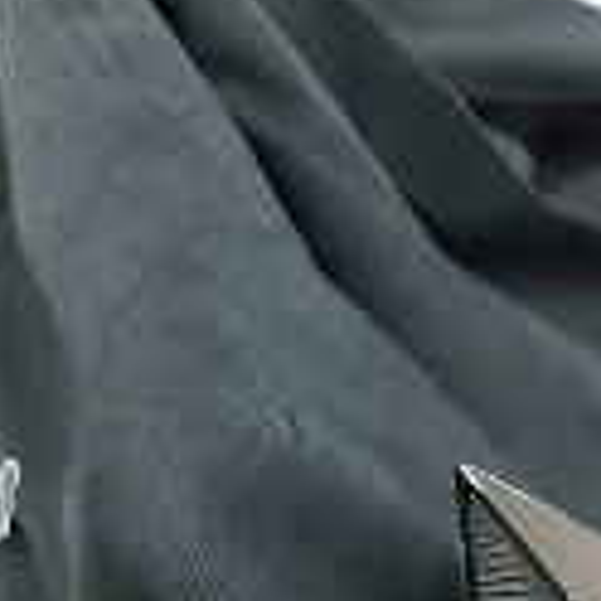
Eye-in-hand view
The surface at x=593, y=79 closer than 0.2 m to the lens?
no

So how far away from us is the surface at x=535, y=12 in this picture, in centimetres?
46.3 cm

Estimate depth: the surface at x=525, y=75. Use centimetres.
42.9 cm

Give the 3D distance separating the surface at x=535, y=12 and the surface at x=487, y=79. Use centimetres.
5.0 cm

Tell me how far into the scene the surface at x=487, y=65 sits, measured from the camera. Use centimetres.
43.4 cm

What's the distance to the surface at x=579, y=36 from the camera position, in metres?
0.437 m

